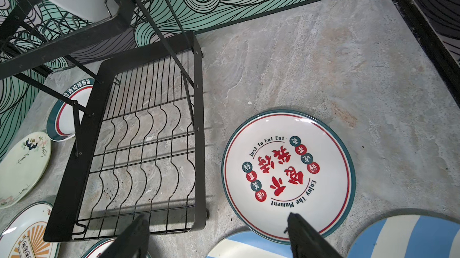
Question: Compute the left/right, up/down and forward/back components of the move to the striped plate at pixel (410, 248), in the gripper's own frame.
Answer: 24.6 cm to the right, then 14.6 cm down, then 7.4 cm forward

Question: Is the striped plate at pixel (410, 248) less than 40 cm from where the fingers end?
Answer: yes

